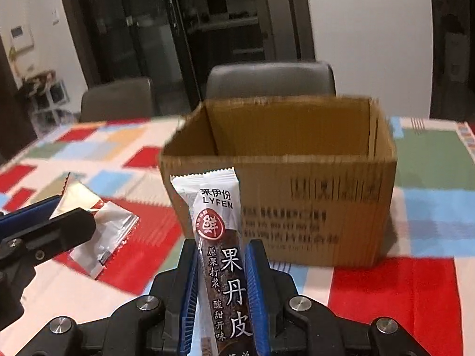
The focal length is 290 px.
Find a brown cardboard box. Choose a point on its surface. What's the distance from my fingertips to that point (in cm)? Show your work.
Where the fingertips would meet: at (225, 249), depth ≈ 12.9 cm
Brown cardboard box: at (313, 162), depth ≈ 23.4 cm
Forward = object depth - fingertip depth = 23.4 - 12.9 = 10.5 cm
Right of the fingertips ≈ 7.5 cm
Down from the fingertips ≈ -4.2 cm
Straight-line distance = √(forward² + right² + down²) = √(10.5² + 7.5² + (-4.2)²) = 13.6 cm
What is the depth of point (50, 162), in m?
0.77
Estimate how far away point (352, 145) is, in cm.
36.2
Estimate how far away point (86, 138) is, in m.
0.86
